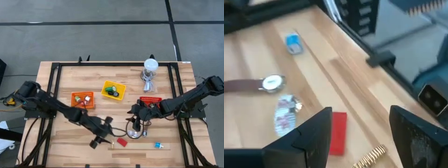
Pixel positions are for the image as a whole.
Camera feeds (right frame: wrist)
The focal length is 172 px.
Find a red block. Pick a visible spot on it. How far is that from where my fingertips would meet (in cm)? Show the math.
Where the fingertips would meet: at (363, 114), depth ≈ 11.0 cm
Red block: at (338, 131), depth ≈ 24.7 cm
Forward = object depth − fingertip depth = 24.7 − 11.0 = 13.7 cm
Right of the fingertips ≈ -2.3 cm
Down from the fingertips ≈ 4.9 cm
Straight-line distance = √(forward² + right² + down²) = √(13.7² + (-2.3)² + 4.9²) = 14.7 cm
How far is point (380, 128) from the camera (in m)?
0.265
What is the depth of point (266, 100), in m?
0.303
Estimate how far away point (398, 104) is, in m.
0.291
